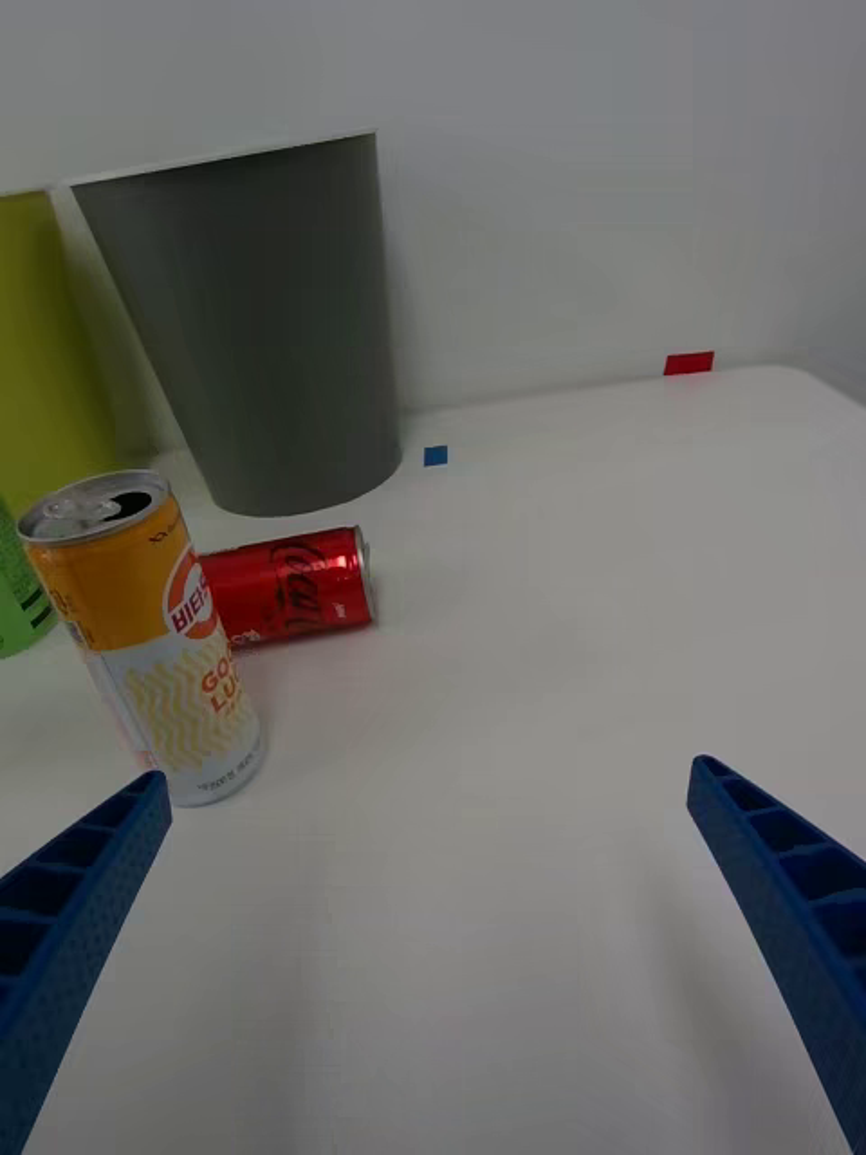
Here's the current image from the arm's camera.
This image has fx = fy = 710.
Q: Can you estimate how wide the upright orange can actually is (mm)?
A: 49
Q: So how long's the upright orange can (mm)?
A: 139
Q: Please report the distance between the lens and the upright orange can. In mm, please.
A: 249
